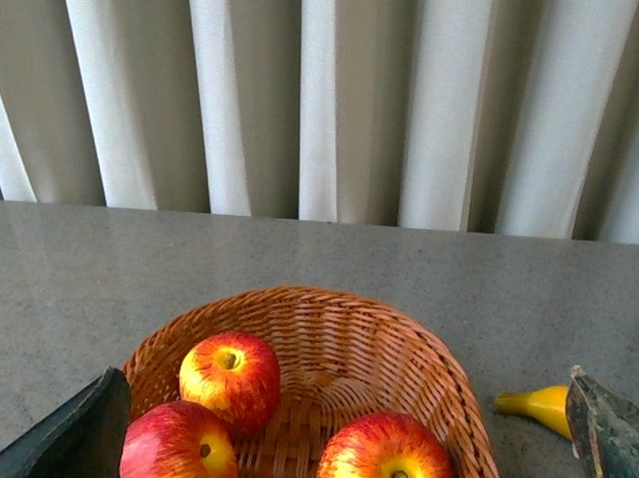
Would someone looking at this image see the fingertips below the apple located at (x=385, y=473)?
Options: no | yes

no

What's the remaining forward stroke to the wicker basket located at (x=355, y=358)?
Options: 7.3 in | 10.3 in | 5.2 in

10.3 in

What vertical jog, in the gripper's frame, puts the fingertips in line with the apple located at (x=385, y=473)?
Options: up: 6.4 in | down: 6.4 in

down: 6.4 in

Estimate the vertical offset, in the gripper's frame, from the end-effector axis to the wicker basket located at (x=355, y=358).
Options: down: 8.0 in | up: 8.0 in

down: 8.0 in

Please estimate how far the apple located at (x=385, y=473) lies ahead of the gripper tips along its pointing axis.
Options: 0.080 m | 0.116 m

0.116 m

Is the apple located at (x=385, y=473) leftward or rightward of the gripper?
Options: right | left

right

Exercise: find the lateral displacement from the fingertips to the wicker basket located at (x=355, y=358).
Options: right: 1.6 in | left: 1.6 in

right: 1.6 in

